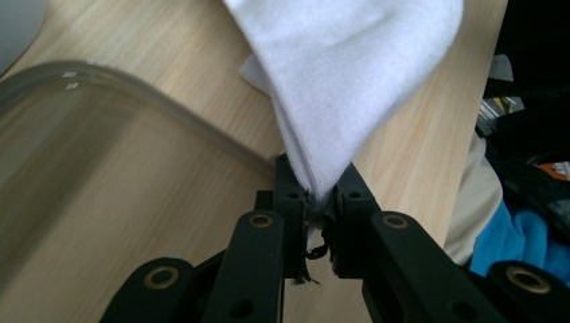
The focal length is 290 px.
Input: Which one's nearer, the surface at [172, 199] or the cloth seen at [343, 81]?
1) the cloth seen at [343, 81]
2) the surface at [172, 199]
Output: 1
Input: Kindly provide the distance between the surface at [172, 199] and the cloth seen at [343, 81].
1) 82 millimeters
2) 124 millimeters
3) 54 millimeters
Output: 1
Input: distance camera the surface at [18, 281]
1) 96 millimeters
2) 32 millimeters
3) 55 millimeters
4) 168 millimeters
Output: 1
